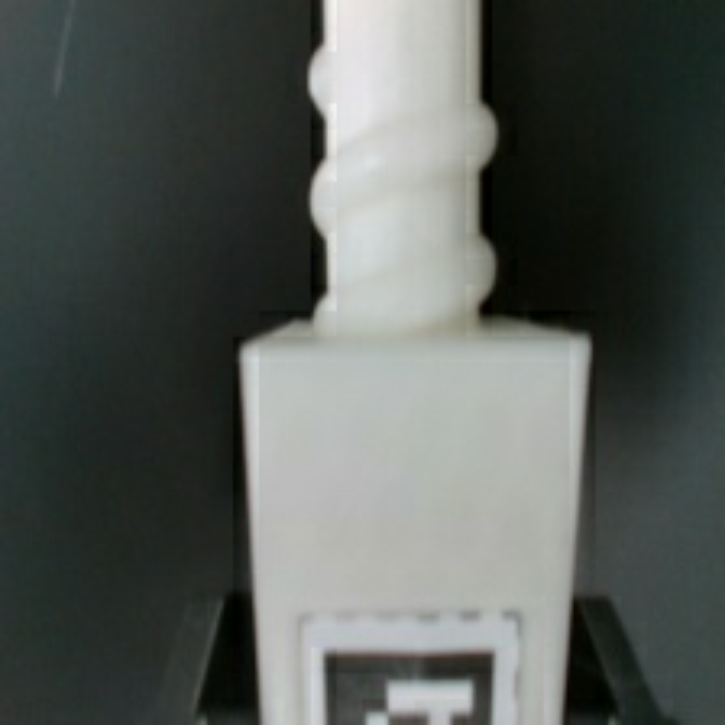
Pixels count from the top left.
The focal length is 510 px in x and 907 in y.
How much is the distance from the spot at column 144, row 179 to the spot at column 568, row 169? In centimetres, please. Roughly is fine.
7 centimetres
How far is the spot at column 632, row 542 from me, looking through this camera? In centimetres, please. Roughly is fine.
10 centimetres
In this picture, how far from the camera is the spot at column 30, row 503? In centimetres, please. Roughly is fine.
9 centimetres
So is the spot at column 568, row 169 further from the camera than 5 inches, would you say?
nope
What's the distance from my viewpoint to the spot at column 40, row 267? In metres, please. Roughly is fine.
0.08 metres
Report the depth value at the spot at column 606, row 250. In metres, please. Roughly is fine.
0.09 metres
